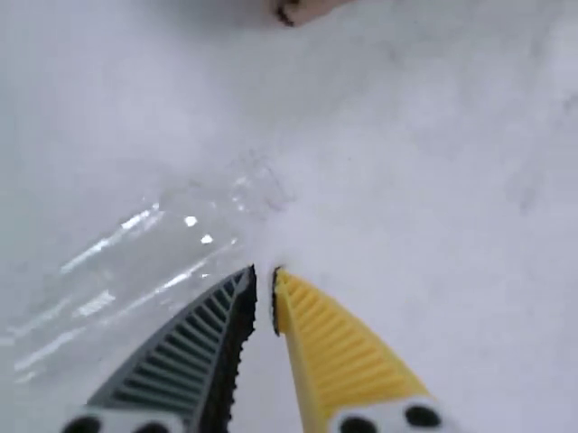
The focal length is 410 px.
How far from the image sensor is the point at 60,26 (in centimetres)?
12.5

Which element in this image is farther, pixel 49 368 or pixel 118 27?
pixel 49 368

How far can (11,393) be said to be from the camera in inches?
7.36

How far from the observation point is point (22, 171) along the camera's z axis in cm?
14.4

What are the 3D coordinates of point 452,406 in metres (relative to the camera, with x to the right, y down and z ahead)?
(0.070, 0.081, 0.176)

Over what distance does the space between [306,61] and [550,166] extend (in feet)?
0.28

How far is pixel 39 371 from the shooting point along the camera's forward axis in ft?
0.59

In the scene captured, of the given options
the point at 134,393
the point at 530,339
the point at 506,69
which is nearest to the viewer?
the point at 134,393

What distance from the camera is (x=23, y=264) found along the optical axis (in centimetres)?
15.9

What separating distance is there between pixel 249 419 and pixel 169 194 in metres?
0.11

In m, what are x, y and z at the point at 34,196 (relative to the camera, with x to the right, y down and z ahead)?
(-0.092, -0.008, 0.147)

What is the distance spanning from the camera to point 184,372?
89 mm

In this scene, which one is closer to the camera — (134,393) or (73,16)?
(134,393)

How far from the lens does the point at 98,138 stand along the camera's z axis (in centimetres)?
13.8

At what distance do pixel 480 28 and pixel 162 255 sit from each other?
0.424 feet

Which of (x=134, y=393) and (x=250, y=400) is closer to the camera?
(x=134, y=393)

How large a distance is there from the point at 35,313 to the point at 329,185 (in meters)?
0.13

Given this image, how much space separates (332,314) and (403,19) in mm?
87

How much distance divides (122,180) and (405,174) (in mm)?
98

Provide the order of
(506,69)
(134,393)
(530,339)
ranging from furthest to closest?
(530,339)
(506,69)
(134,393)

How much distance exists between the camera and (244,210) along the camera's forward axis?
147 millimetres

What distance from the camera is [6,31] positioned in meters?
0.13

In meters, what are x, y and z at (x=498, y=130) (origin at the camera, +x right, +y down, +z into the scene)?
(0.066, -0.028, 0.131)
